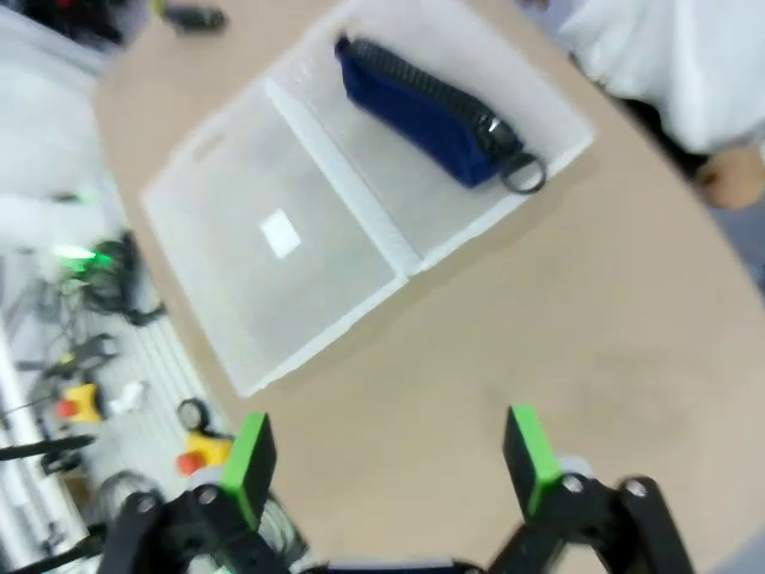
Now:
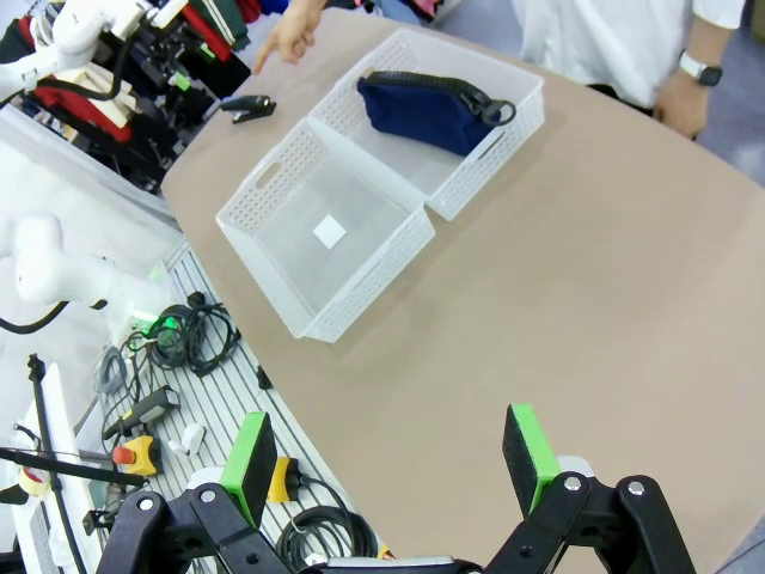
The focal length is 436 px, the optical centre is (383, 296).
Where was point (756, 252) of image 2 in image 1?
[738, 401]
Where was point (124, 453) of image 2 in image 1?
[70, 406]
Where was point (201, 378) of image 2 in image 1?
[138, 329]
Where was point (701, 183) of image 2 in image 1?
[719, 307]
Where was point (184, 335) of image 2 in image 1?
[118, 278]
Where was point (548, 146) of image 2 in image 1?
[567, 200]
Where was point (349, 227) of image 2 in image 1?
[306, 238]
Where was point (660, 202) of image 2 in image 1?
[669, 318]
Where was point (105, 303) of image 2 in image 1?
[33, 251]
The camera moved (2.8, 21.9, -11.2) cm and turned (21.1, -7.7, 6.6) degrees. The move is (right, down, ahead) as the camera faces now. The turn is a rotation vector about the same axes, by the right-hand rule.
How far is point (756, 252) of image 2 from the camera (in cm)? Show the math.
In image 1: (738, 401)
Lens distortion: too large to triangulate
Estimated depth ≈ 34.5 cm
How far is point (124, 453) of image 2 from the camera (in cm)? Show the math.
In image 1: (70, 406)
Lens distortion: too large to triangulate
Estimated depth ≈ 75.3 cm
